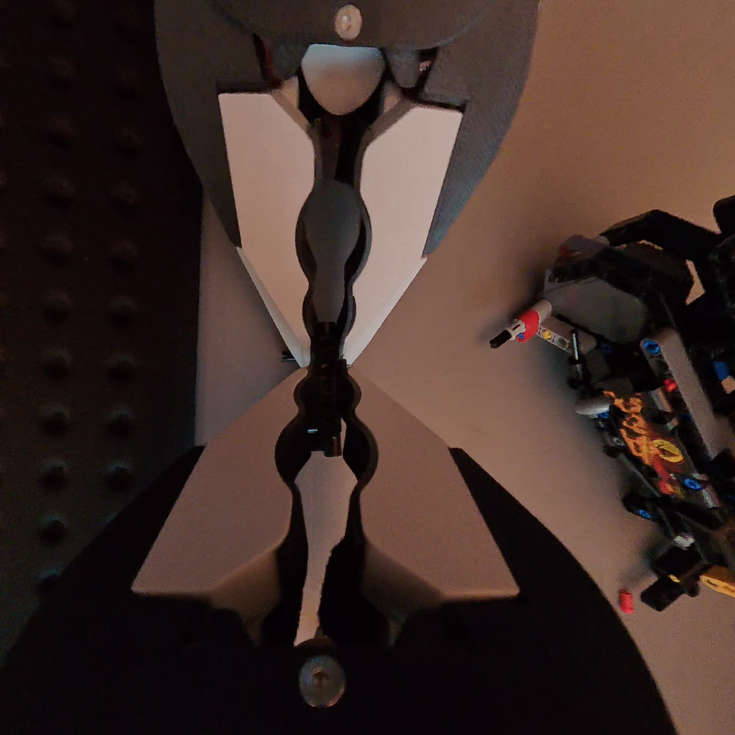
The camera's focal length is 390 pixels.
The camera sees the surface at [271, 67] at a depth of 0.111 m.
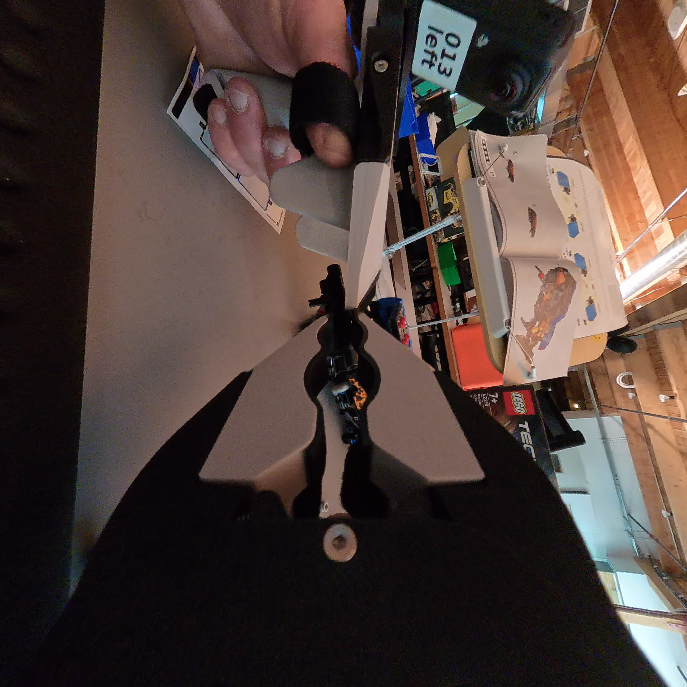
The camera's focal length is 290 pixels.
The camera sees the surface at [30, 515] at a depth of 0.086 m.
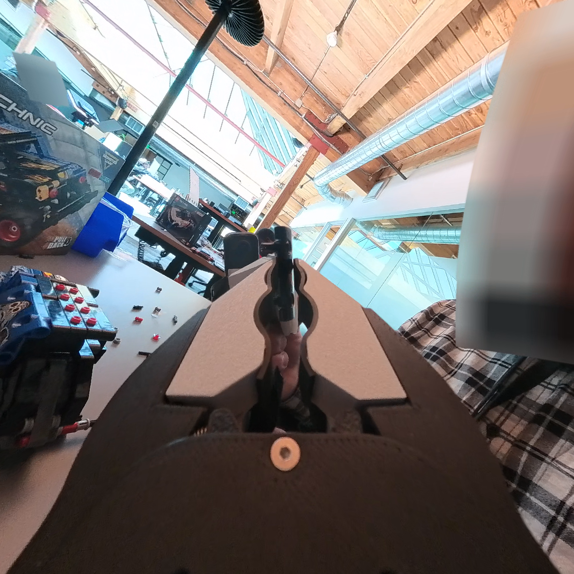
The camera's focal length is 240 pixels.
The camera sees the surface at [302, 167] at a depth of 4.051 m.
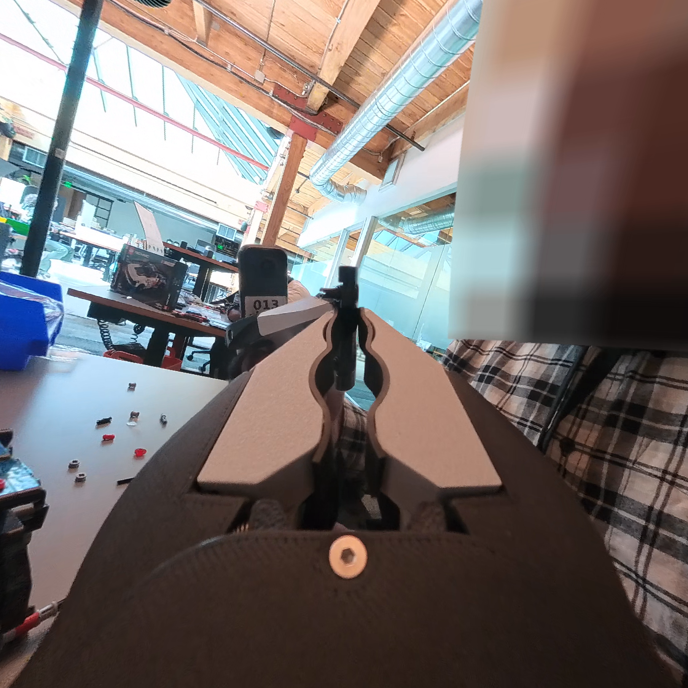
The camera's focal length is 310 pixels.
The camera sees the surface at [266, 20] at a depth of 3.067 m.
